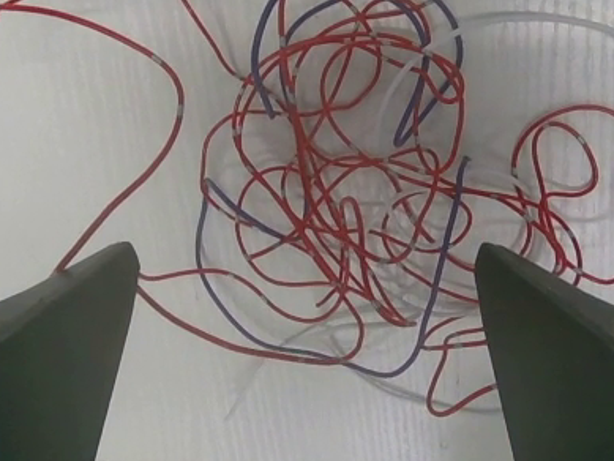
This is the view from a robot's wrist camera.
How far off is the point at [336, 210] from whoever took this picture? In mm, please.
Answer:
226 millimetres
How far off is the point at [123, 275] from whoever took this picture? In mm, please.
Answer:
141 millimetres
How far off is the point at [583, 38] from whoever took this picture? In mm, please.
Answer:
189 millimetres
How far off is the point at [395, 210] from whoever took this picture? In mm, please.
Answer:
221 millimetres
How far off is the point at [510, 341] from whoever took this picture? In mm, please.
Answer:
127 millimetres
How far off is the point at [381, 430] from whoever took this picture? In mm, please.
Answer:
256 millimetres
